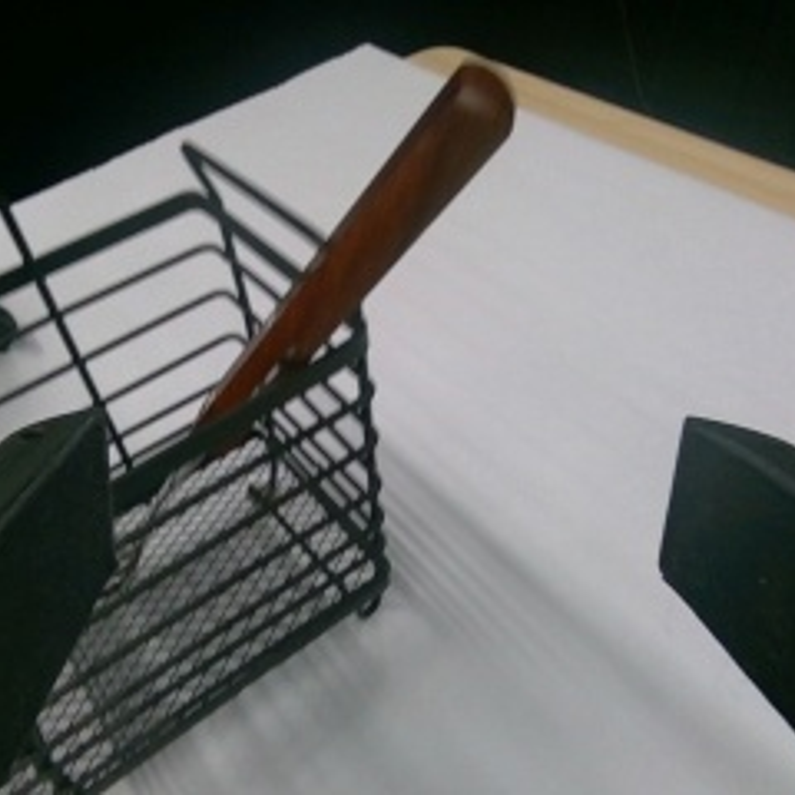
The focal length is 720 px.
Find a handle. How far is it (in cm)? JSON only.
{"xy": [462, 127], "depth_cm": 10.4}
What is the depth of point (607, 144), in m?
0.427
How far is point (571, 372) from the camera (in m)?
0.307
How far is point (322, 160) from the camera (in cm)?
44.5
